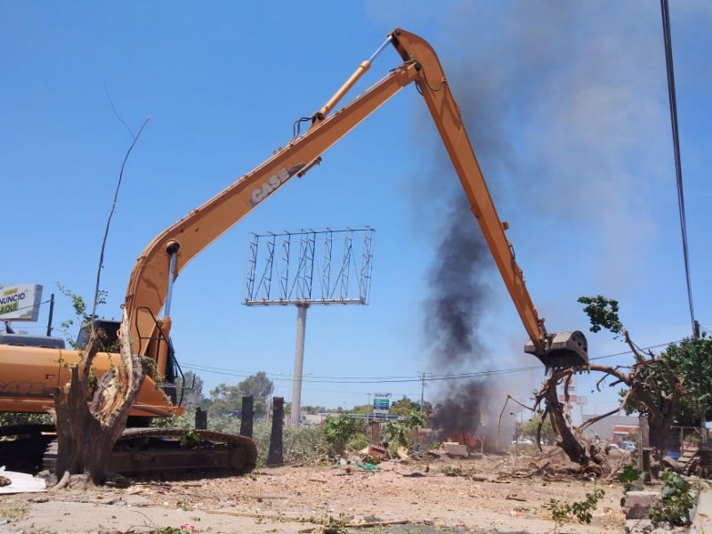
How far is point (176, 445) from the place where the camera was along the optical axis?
13344mm

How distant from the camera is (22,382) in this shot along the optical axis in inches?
441

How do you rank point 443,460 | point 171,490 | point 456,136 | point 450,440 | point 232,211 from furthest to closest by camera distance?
1. point 450,440
2. point 443,460
3. point 456,136
4. point 232,211
5. point 171,490

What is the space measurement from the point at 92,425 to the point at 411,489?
5.65 m

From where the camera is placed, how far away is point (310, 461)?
63.6 feet

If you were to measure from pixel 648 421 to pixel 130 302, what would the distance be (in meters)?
13.9

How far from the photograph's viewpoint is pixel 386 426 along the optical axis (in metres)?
23.3

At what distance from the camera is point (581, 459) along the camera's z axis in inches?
699

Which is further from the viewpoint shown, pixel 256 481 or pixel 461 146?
pixel 461 146

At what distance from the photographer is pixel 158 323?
1203 cm

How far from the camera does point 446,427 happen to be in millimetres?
37156

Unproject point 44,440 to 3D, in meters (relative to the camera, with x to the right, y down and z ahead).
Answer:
(-5.51, 3.06, 12.94)

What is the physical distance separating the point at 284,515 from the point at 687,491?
480 cm

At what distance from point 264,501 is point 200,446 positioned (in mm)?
3618

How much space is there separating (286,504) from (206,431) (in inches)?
130

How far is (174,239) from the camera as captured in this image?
40.7 feet

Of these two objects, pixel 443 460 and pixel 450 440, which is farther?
pixel 450 440

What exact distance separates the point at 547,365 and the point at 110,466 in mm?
10259

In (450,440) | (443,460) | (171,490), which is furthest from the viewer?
(450,440)

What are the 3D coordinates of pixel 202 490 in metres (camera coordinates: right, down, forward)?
(-2.37, 3.45, 11.27)

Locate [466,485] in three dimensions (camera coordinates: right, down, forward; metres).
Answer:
(2.16, 4.25, 14.23)

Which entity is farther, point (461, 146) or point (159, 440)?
point (461, 146)

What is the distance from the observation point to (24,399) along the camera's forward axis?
11.2m
